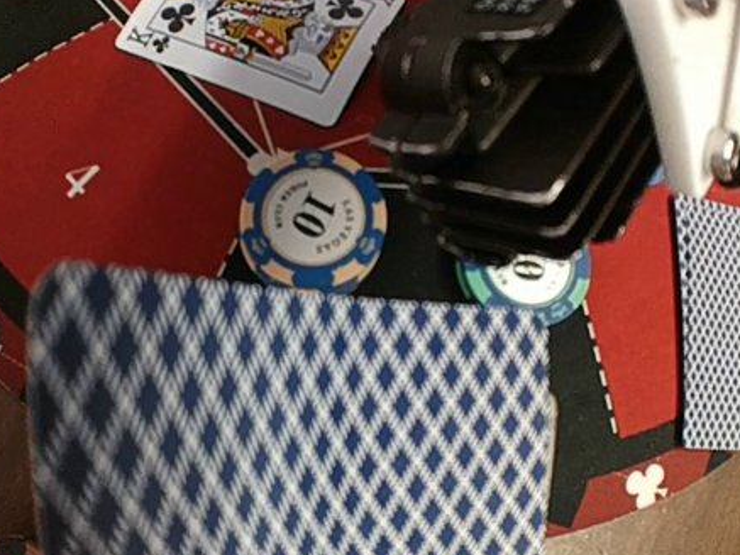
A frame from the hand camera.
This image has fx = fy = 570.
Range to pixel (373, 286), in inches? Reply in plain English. Relative to the camera, pixel (373, 286) sits at a depth of 6.4 inches.
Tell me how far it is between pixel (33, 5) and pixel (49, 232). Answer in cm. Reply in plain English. The real-world distance between pixel (33, 5) and pixel (49, 232) is approximately 9.7 centimeters.
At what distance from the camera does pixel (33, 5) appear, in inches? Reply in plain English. Pixel (33, 5) has a depth from the camera of 7.0 inches.
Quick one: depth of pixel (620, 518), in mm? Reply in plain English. The camera sees pixel (620, 518) at a depth of 156 millimeters.
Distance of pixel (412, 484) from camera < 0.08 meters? Yes.
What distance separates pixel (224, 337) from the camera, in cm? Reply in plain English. From where the picture was taken, pixel (224, 337) is about 4.5 centimeters away.
